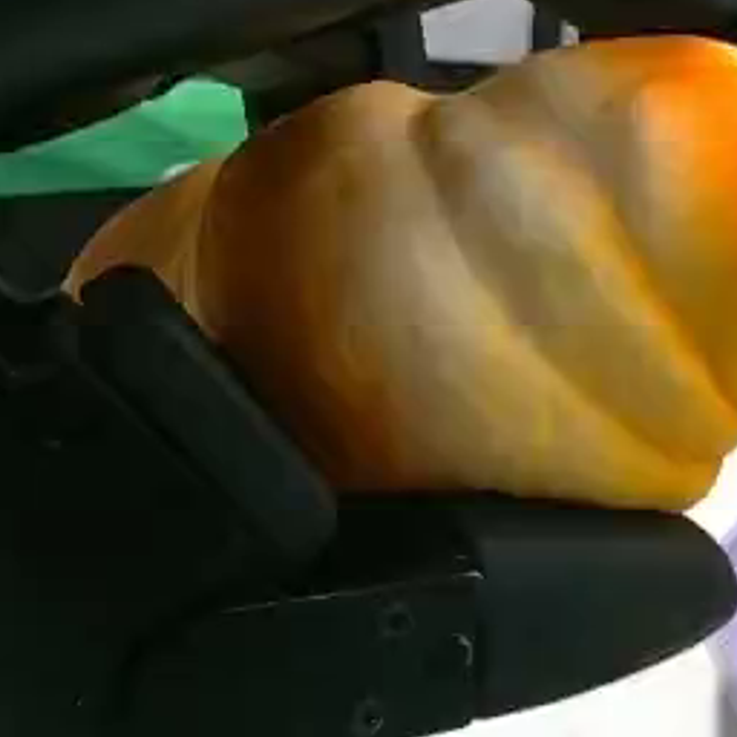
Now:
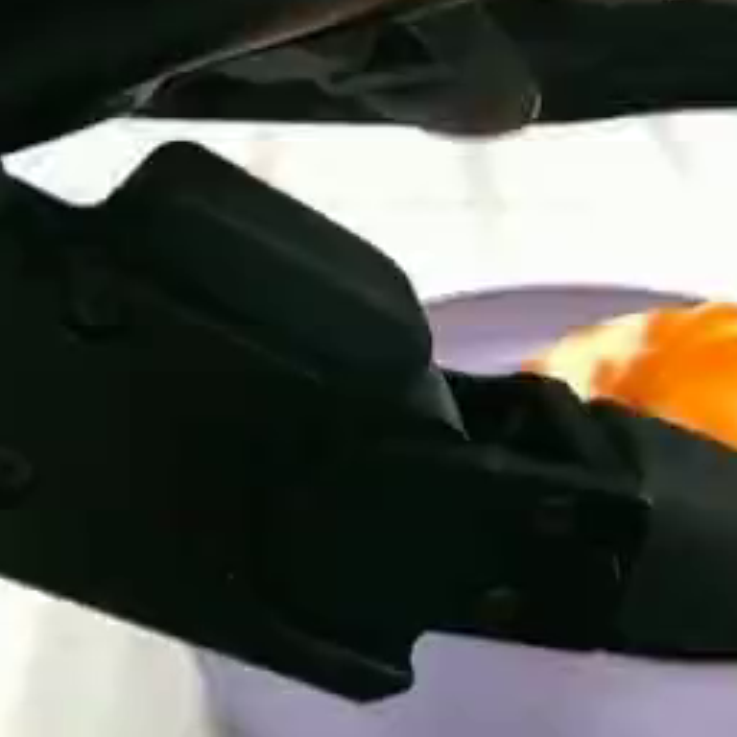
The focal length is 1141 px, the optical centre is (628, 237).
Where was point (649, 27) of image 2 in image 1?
out of view
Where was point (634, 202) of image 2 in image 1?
out of view
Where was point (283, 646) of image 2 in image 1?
on the gripper
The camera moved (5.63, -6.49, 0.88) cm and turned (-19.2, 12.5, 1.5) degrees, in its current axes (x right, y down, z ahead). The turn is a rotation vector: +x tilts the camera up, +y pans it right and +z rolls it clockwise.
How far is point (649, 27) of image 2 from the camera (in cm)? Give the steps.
Same point in image 1: out of view, so can't triangulate
Estimated depth ≈ 83.4 cm
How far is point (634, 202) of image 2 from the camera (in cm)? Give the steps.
Same point in image 1: out of view, so can't triangulate
Estimated depth ≈ 48.0 cm
